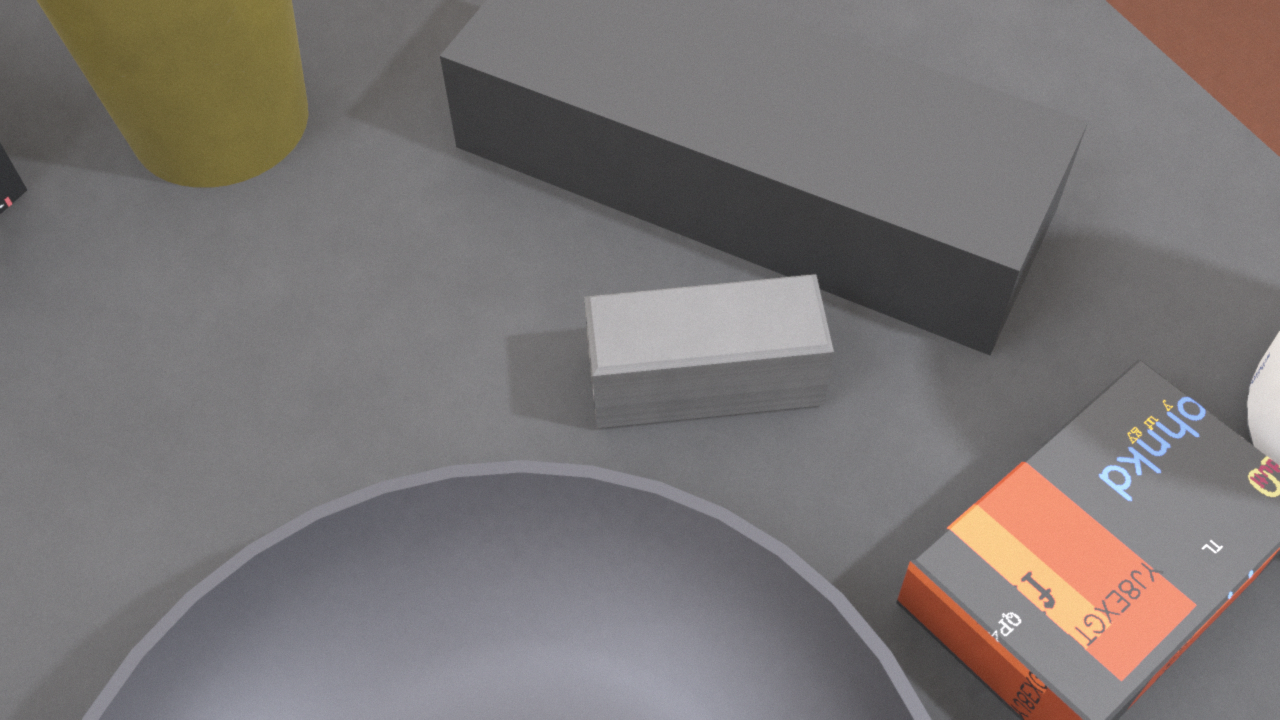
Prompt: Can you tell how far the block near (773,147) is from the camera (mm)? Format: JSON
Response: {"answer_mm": 347}

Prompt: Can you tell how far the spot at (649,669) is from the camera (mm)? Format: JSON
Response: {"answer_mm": 299}

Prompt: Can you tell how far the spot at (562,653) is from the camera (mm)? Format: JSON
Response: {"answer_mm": 302}

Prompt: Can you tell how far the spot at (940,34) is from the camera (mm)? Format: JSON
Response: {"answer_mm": 419}

